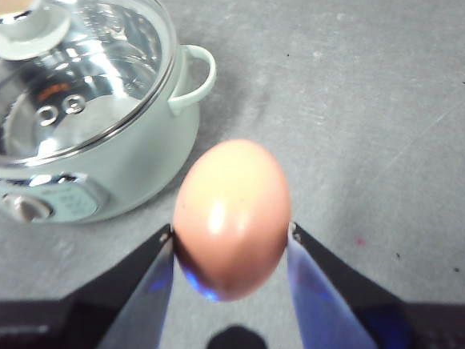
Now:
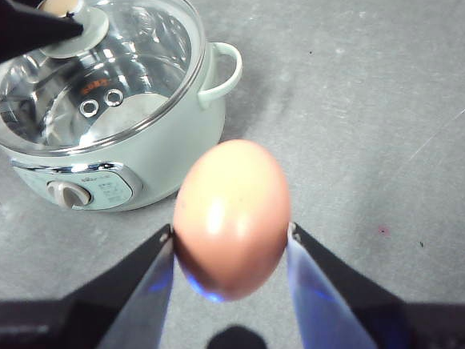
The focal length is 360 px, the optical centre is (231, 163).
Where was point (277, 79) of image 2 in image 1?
[253, 82]
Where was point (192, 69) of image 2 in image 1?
[163, 72]
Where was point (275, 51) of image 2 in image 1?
[252, 53]
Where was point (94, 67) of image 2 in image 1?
[56, 68]
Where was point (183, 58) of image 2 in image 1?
[154, 59]
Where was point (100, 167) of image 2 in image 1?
[62, 179]
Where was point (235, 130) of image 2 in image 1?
[210, 136]
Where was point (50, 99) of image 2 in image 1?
[9, 104]
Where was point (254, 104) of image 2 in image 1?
[229, 108]
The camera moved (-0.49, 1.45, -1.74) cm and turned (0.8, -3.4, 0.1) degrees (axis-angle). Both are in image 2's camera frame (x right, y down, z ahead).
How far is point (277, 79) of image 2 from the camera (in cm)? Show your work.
Match in image 1: (253, 82)
Lens distortion: small
Without the rotation = (253, 82) rotated by (-0.8, 3.4, -0.1) degrees = (274, 87)
Disparity in y = 87 - 79 = 8 px, too small to triangulate
Depth: about 50.2 cm
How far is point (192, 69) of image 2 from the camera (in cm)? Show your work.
Match in image 1: (163, 72)
Lens distortion: small
Without the rotation = (163, 72) rotated by (-0.8, 3.4, -0.1) degrees = (185, 78)
Disparity in y = 78 - 69 = 9 px, too small to triangulate
Depth: about 34.6 cm
